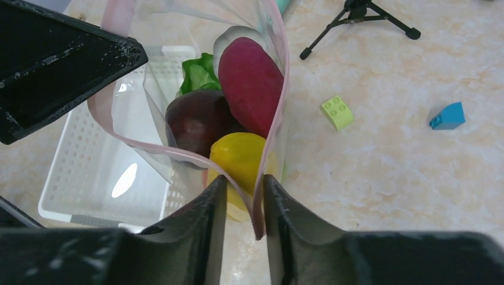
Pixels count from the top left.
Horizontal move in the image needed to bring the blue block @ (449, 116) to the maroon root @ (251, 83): left.
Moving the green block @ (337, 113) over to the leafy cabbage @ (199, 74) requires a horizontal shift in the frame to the left.
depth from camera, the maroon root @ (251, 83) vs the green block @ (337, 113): closer
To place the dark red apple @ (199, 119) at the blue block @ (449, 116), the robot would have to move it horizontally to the right in the image.
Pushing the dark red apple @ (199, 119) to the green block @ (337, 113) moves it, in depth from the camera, farther
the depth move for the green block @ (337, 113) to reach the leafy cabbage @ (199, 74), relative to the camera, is closer
